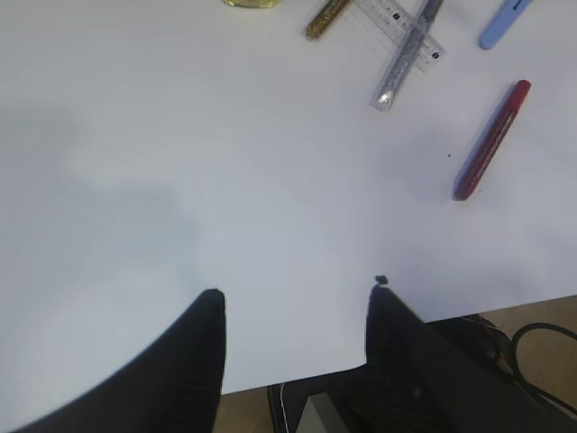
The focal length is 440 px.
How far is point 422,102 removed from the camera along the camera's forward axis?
1.330ft

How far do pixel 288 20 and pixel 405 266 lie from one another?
0.243 m

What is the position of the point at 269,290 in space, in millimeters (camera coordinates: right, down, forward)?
(-17, 73, 366)

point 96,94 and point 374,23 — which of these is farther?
point 374,23

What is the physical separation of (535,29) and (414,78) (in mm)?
133

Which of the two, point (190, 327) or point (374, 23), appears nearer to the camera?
point (190, 327)

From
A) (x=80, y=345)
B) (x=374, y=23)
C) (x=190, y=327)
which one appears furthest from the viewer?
(x=374, y=23)

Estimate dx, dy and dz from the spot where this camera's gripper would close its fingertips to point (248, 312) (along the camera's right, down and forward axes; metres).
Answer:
(-0.036, 0.058, 0.241)

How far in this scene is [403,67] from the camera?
15.75 inches

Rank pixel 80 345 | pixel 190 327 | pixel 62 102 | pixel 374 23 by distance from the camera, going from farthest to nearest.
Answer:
pixel 374 23 > pixel 62 102 > pixel 80 345 > pixel 190 327

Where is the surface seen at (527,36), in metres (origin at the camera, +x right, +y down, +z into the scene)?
(0.227, -0.157, 0.426)

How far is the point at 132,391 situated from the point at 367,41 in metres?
0.392

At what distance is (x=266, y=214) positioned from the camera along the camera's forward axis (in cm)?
37.6

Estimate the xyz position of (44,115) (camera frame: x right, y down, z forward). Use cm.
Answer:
(-20.4, -7.2, 37.3)

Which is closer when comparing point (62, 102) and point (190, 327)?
point (190, 327)

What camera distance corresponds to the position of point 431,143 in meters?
0.399

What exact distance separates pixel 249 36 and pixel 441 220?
23.6cm

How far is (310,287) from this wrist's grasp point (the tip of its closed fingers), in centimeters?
25.2

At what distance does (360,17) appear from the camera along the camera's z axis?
1.351 ft

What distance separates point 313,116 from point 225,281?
162 millimetres

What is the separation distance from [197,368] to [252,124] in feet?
1.032

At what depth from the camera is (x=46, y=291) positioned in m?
0.350

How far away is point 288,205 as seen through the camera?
378 millimetres

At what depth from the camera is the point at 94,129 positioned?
375 mm

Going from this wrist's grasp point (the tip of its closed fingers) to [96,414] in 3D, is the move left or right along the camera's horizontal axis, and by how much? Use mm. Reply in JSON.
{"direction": "left", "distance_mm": 31}

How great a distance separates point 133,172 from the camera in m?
0.372

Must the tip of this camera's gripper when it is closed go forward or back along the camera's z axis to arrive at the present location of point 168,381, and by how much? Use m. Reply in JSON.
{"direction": "back", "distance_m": 0.045}
